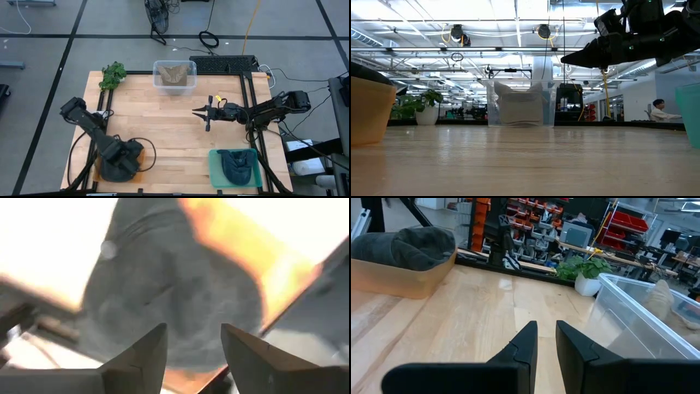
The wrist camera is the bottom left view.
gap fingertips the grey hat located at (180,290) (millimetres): 139
